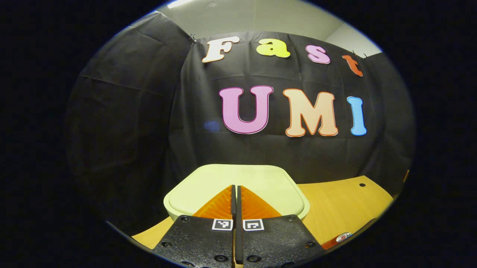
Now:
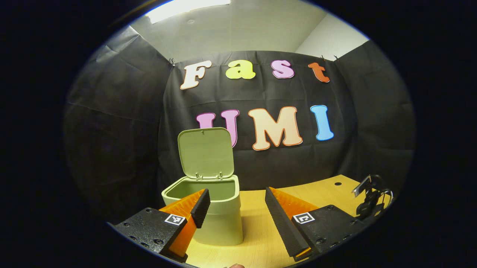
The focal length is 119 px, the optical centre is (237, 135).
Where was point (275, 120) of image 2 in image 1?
[313, 105]
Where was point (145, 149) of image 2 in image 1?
[153, 126]
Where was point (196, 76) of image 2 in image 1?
[222, 49]
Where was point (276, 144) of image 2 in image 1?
[312, 132]
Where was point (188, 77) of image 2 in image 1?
[211, 51]
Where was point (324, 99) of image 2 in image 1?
[359, 92]
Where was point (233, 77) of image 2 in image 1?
[265, 53]
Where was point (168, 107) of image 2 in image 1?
[187, 81]
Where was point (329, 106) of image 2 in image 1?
[364, 100]
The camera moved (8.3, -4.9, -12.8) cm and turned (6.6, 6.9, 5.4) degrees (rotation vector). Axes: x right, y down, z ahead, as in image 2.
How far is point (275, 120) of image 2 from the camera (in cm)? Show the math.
In image 1: (313, 105)
Lens distortion: too large to triangulate
Estimated depth ~ 73.8 cm
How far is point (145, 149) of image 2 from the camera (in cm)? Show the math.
In image 1: (153, 126)
Lens distortion: too large to triangulate
Estimated depth ~ 59.2 cm
